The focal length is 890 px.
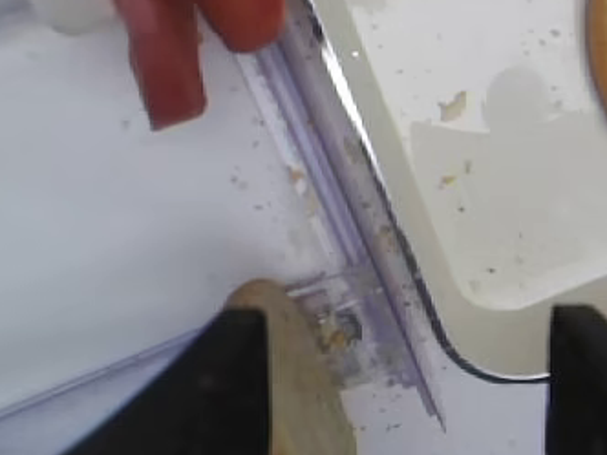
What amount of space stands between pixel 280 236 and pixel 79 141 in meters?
0.06

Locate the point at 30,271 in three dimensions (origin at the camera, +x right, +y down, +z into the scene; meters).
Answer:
(-0.075, 0.012, 0.262)

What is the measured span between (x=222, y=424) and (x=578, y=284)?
0.20 m

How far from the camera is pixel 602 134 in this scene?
0.25m

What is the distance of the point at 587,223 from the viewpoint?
0.27m

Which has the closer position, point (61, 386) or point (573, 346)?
point (573, 346)

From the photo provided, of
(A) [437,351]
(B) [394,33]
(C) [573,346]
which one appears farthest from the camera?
(A) [437,351]

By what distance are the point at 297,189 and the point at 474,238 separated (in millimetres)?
55

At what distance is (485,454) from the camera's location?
0.30 metres

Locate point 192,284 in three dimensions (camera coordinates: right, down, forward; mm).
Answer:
(-32, 16, 268)

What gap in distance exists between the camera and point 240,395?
10.3 cm

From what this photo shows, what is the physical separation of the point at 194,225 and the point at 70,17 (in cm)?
8.5

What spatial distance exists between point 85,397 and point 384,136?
119mm

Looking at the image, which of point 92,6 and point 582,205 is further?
point 582,205

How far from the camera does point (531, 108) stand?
24.9 centimetres

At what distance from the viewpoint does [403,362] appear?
283mm

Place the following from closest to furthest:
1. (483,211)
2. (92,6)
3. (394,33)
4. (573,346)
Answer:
(573,346) → (92,6) → (394,33) → (483,211)

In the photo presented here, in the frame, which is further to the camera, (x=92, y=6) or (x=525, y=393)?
(x=525, y=393)

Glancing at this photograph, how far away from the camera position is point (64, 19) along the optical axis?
0.19 meters

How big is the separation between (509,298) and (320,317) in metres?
0.06

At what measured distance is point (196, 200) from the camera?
256mm

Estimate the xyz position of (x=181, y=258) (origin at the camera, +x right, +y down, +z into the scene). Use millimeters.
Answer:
(-34, 9, 264)

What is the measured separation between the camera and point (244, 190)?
0.842 feet
